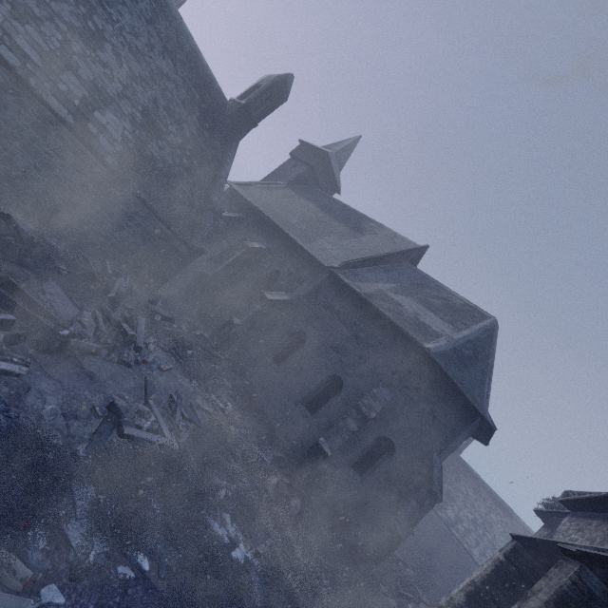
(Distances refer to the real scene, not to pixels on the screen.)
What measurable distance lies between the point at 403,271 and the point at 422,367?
717cm

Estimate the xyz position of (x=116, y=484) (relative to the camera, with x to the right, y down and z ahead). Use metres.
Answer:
(-3.08, 2.97, 4.99)

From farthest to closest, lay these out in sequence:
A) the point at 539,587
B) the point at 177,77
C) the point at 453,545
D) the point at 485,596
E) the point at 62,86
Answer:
the point at 453,545 > the point at 177,77 > the point at 62,86 > the point at 485,596 > the point at 539,587

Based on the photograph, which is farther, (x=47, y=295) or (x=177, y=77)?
(x=177, y=77)

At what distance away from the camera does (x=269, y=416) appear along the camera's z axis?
42.2 feet

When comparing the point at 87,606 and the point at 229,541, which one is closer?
the point at 87,606

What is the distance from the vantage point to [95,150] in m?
9.48

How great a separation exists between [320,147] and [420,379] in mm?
22291

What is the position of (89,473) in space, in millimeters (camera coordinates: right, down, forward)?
(-3416, 2704, 4848)

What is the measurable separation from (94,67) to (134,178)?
3.42 meters

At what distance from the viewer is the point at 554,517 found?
527 inches

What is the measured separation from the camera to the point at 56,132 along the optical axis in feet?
29.3

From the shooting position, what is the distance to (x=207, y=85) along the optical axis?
15.0 m

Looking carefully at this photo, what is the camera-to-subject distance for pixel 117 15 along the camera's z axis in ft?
34.8

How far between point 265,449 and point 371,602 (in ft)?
18.6

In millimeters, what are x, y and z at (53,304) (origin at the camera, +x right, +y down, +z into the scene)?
(-5600, 11, 6801)

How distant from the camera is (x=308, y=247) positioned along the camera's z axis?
16.6 m

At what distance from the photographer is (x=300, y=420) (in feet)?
40.2

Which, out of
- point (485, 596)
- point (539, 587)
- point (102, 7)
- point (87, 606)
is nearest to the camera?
point (539, 587)

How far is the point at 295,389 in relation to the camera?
13.0m

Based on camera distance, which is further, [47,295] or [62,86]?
[62,86]

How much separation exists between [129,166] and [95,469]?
9.36m

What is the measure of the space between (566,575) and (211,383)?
10362 millimetres
